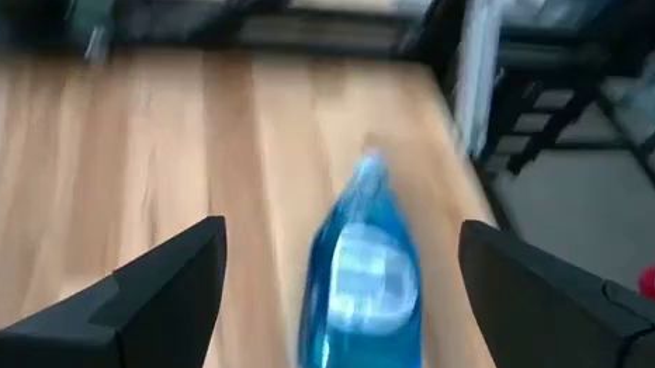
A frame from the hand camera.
How far is pixel (336, 274) from me, looking through this camera?
A) 13.0cm
B) 26.7cm
C) 54.8cm
D) 6.3cm
=> B)
Could you estimate how much farther pixel (436, 197) is from the camera than pixel (385, 312)?
A) 20.8cm
B) 10.9cm
=> B)
What's the z-distance of pixel (557, 184) from the camera?
A) 481.8cm
B) 160.3cm
C) 277.9cm
=> B)
Between pixel (547, 349) and pixel (598, 33), how much farther out is the latter?
A) 77.3cm
B) 24.5cm
C) 43.5cm
=> C)
Let me know the depth of pixel (602, 153).
A) 176.1cm
B) 90.8cm
=> A)
